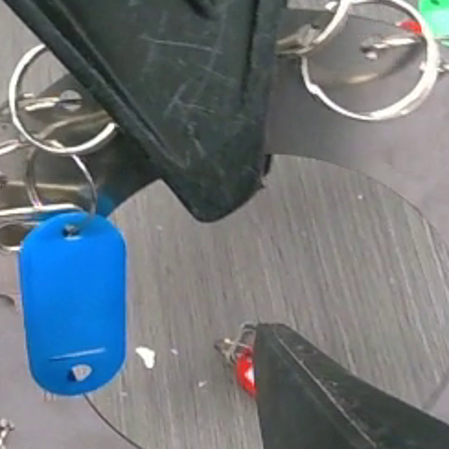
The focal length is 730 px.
Quick one: tapping the green-tagged key at 442,11 to move it farther from the blue-tagged key at 74,253. right or left side, as seen in the image?
Left
Scanning the photo from top to bottom, which of the green-tagged key at 442,11 or the blue-tagged key at 74,253 would you reach last?
The blue-tagged key
If I tell a helper to swap the green-tagged key at 442,11 with the blue-tagged key at 74,253, in which direction would they carry the blue-tagged key at 74,253 across the image, left or right?
Right
Measuring distance in pixels from the image's bottom edge, which of the blue-tagged key at 74,253 or the green-tagged key at 442,11 is closer?
The blue-tagged key
